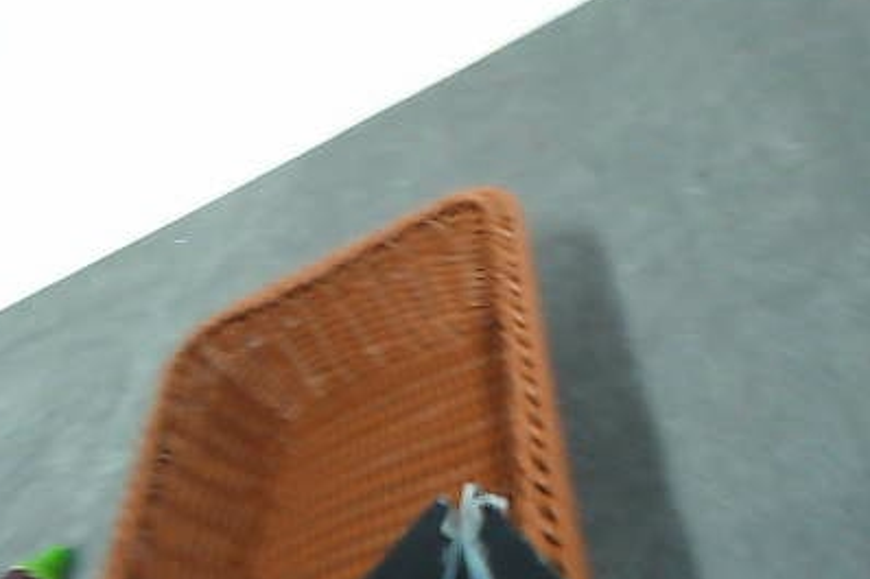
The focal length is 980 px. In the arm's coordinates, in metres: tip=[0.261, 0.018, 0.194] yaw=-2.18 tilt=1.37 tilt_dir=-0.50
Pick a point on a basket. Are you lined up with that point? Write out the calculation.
Basket: pixel (346, 446)
Spot straight below the gripper: below the picture
Error right in the picture ≈ -0.141 m
Error up in the picture ≈ 0.246 m
Picture right, in the arm's axes = (cos(yaw), sin(yaw)) = (cos(-2.18), sin(-2.18)) = (-0.572, -0.820)
Picture up, in the arm's axes = (-sin(yaw), cos(yaw)) = (0.820, -0.572)
Move = error right × picture right + error up × picture up = -0.141 × (-0.572, -0.820) + 0.246 × (0.820, -0.572) = (0.282, -0.025) m
Goal = tip + move = (0.261, 0.018) + (0.282, -0.025) = (0.543, -0.007) m
Distance to move = √(0.282² + (-0.025)²) = 0.283 m
Lined up (within 0.02 m)? 0.283 ≥ 0.02, so no
